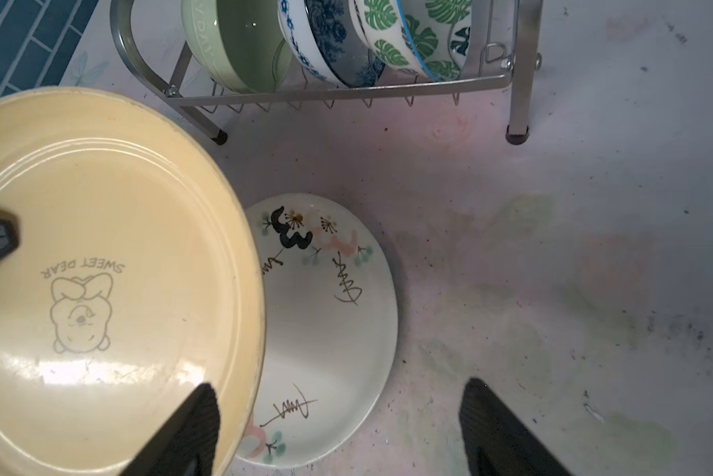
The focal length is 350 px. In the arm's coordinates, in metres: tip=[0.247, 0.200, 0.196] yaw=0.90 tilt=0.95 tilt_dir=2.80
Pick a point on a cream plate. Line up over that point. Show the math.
Cream plate: pixel (327, 274)
Going straight down, the gripper lands at: (434, 376)
Gap right in the image ≈ -0.077 m
Gap up in the image ≈ 0.072 m
Image right, in the arm's axes = (cos(yaw), sin(yaw)) = (cos(0.90), sin(0.90)) = (0.622, 0.783)
Image up, in the arm's axes = (-sin(yaw), cos(yaw)) = (-0.783, 0.622)
Move = gap right · image right + gap up · image up = -0.077 · (0.622, 0.783) + 0.072 · (-0.783, 0.622) = (-0.104, -0.016) m
Goal = tip + move = (0.247, 0.200) + (-0.104, -0.016) = (0.143, 0.184) m
Distance to move = √((-0.104)² + (-0.016)²) = 0.105 m
Lined up to begin with (within 0.02 m)? 0.105 ≥ 0.02, so no
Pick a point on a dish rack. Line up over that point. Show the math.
Dish rack: pixel (516, 60)
Going straight down, the gripper lands at: (434, 376)
Gap right in the image ≈ 0.081 m
Gap up in the image ≈ 0.162 m
Image right, in the arm's axes = (cos(yaw), sin(yaw)) = (cos(0.90), sin(0.90)) = (0.622, 0.783)
Image up, in the arm's axes = (-sin(yaw), cos(yaw)) = (-0.783, 0.622)
Move = gap right · image right + gap up · image up = 0.081 · (0.622, 0.783) + 0.162 · (-0.783, 0.622) = (-0.076, 0.164) m
Goal = tip + move = (0.247, 0.200) + (-0.076, 0.164) = (0.171, 0.364) m
Distance to move = √((-0.076)² + 0.164²) = 0.181 m
Lined up to begin with (within 0.02 m)? 0.181 ≥ 0.02, so no
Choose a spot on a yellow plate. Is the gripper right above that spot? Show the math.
Yellow plate: pixel (21, 386)
Going straight down, the gripper lands at: (434, 376)
Gap right in the image ≈ -0.175 m
Gap up in the image ≈ -0.001 m
Image right, in the arm's axes = (cos(yaw), sin(yaw)) = (cos(0.90), sin(0.90)) = (0.622, 0.783)
Image up, in the arm's axes = (-sin(yaw), cos(yaw)) = (-0.783, 0.622)
Move = gap right · image right + gap up · image up = -0.175 · (0.622, 0.783) + (-0.001) · (-0.783, 0.622) = (-0.108, -0.138) m
Goal = tip + move = (0.247, 0.200) + (-0.108, -0.138) = (0.139, 0.062) m
Distance to move = √((-0.108)² + (-0.138)²) = 0.175 m
Lined up (within 0.02 m)? 0.175 ≥ 0.02, so no
